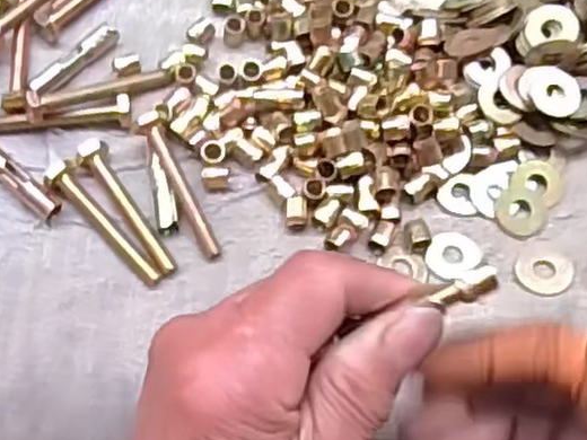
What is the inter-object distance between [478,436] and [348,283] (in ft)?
0.272

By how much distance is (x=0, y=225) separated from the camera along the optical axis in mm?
308

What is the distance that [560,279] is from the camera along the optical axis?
0.322m

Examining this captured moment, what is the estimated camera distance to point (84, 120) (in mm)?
324

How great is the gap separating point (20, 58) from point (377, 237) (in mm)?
176

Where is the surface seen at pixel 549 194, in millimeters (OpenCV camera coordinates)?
(104, -11, 337)

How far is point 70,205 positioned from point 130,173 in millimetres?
29

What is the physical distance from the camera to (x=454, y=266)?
323mm

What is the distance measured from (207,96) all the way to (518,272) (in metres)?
0.147

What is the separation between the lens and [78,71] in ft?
1.103

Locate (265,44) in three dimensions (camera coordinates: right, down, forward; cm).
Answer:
(-1.3, -7.9, 34.8)

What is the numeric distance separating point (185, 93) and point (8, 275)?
0.354 feet

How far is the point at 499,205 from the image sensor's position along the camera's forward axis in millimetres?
334

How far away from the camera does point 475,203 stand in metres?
0.334

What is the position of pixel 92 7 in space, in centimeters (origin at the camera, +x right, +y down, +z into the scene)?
(-9.4, -9.9, 35.0)

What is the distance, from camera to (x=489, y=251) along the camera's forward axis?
0.327 m

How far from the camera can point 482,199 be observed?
0.334m
